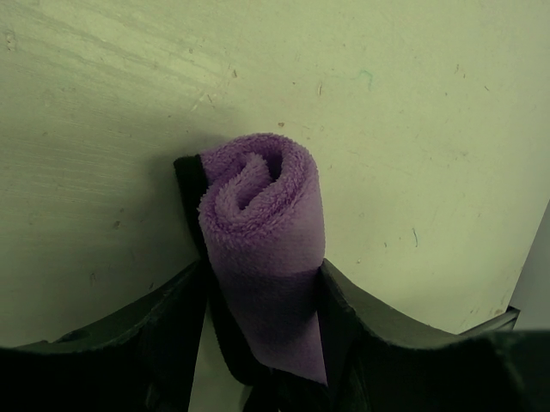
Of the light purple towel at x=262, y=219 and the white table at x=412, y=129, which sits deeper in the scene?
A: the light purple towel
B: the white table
B
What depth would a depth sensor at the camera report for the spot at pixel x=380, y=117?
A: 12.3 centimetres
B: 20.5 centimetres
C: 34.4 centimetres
B
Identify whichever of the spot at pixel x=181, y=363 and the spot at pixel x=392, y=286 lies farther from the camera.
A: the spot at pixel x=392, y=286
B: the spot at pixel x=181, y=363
A
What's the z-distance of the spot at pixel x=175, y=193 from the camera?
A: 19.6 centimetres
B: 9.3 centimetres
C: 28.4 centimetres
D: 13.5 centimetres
D
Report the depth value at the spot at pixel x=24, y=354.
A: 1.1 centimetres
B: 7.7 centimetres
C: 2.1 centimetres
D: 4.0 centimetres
D
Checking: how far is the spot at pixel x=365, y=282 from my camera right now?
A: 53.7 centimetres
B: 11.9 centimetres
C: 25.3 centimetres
C
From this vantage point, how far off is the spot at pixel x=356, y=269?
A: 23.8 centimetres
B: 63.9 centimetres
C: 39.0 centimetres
A
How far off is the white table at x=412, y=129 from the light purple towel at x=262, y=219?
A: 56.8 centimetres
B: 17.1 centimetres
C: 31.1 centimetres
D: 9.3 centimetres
B
